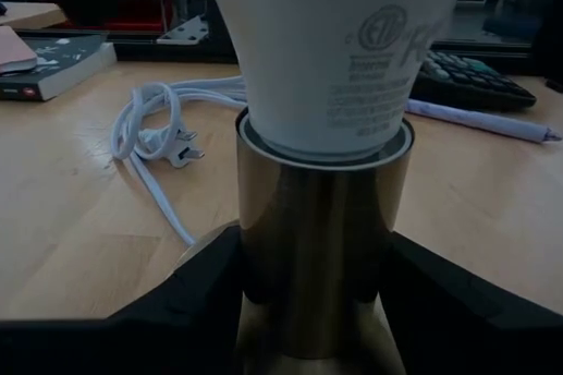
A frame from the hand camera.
Which way must the book near <74, 57> move to reach the lightbulb near <333, 38>, left or right? Return JSON.
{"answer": "right"}
Tell me whether the lightbulb near <333, 38> has to head closer to the camera or farther from the camera to reach the book near <74, 57>. Return JSON.
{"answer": "farther"}
